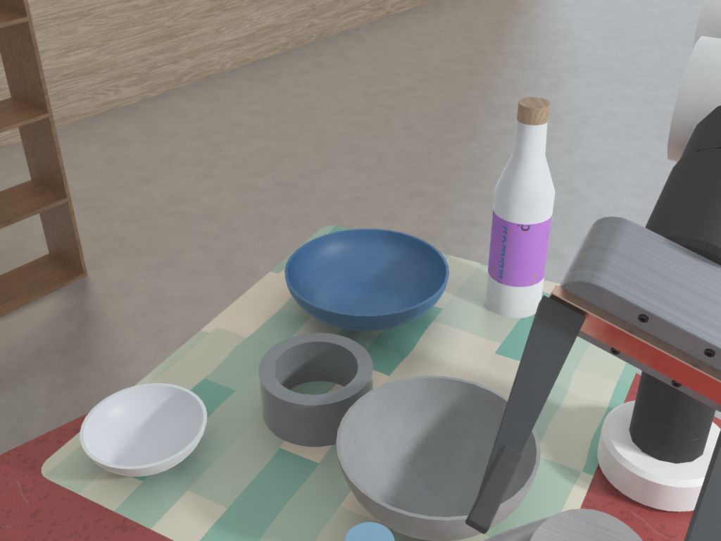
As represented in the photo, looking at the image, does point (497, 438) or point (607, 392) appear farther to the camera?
point (607, 392)

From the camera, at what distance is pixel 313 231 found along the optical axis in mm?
2369

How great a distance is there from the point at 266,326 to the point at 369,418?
224mm

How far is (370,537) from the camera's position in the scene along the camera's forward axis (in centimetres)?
49.8

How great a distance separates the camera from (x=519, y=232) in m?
0.832

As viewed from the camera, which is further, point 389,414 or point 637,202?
point 637,202

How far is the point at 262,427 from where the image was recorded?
0.747 m

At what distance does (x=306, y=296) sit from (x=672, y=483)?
417mm

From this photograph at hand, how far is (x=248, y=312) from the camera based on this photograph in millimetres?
901

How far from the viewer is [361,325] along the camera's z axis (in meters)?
0.823

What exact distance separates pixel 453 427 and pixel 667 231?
1.102ft

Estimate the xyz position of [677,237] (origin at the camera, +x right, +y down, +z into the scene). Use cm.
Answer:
(16.0, -1.7, 41.7)

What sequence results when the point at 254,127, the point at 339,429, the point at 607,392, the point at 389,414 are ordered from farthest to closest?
the point at 254,127 → the point at 607,392 → the point at 389,414 → the point at 339,429

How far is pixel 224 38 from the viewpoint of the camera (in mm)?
3496

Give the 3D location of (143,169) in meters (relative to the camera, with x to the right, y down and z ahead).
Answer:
(-0.718, -0.334, 2.731)

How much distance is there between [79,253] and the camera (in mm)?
2137

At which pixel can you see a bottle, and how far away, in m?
(522, 218), 0.823 m

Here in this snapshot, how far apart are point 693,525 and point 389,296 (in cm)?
57.1
